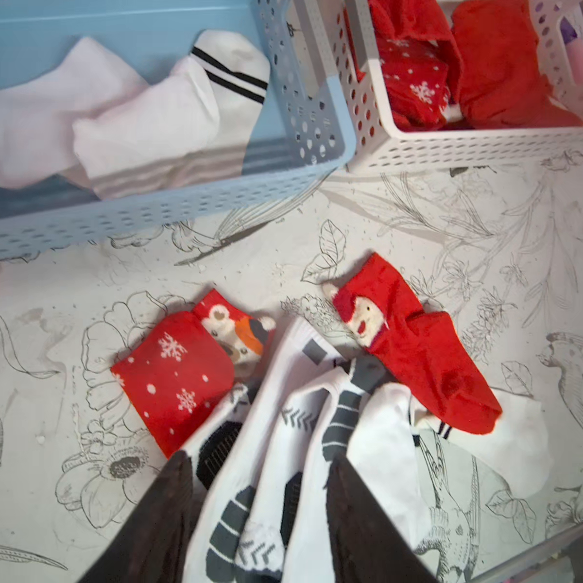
**Question:** In Hebrew reading order, which of the red sock near (x=414, y=341) or the plain white sock near (x=16, y=122) would be read last?
**Answer:** The plain white sock

**Question:** Is a leftward move in the image the correct choice for getting from the plain white sock near (x=16, y=122) to the red sock near (x=414, y=341)?
**Answer:** No

**Question:** Compared with the red sock near (x=414, y=341), does the plain white sock near (x=16, y=122) have more room between it and the photo's bottom edge?
**Answer:** Yes

